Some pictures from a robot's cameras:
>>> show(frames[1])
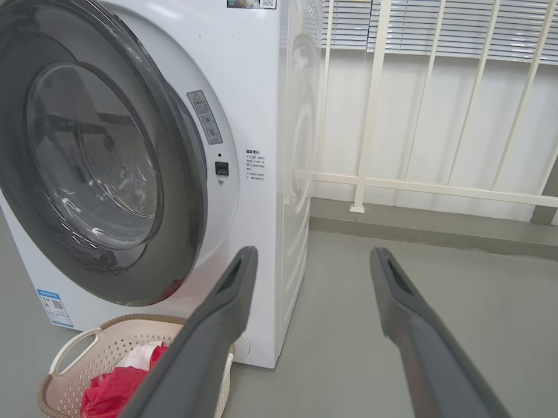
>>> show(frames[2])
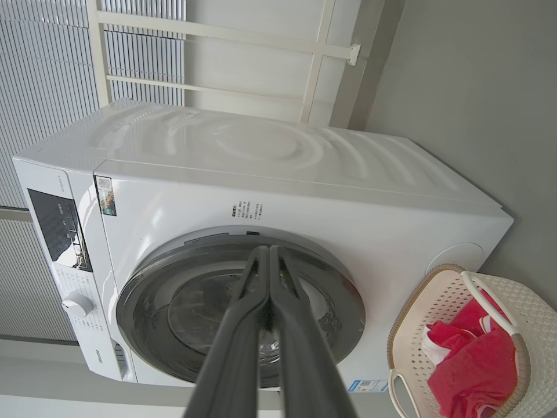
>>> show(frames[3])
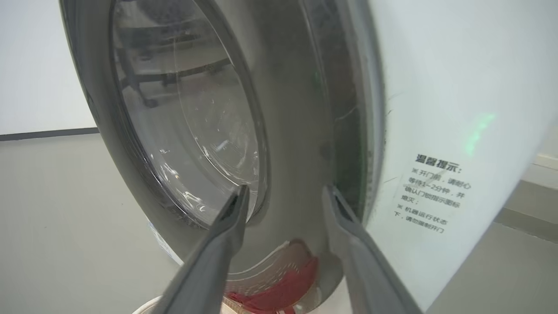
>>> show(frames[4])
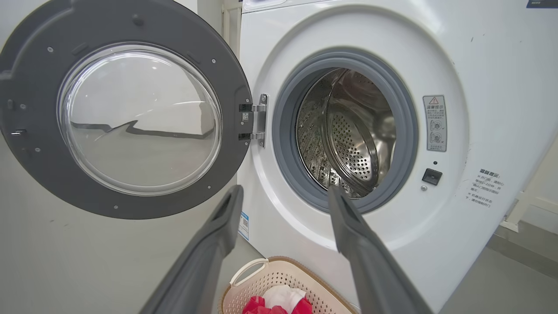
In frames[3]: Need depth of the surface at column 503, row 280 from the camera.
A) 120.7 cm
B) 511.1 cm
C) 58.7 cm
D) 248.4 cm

C) 58.7 cm

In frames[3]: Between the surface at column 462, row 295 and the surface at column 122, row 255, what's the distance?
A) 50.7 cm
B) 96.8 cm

B) 96.8 cm

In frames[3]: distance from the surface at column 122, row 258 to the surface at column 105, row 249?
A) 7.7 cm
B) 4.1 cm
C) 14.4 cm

A) 7.7 cm

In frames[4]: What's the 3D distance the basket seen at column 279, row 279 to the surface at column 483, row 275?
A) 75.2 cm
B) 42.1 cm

A) 75.2 cm

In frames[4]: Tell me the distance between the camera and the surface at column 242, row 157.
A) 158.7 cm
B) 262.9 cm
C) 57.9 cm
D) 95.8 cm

C) 57.9 cm

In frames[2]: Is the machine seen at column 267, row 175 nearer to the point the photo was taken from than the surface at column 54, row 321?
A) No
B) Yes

B) Yes

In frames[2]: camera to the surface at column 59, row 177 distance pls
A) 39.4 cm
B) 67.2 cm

A) 39.4 cm

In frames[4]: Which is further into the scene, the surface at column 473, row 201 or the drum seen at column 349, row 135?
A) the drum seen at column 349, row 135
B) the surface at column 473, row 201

A) the drum seen at column 349, row 135

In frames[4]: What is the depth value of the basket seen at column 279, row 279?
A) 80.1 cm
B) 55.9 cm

B) 55.9 cm

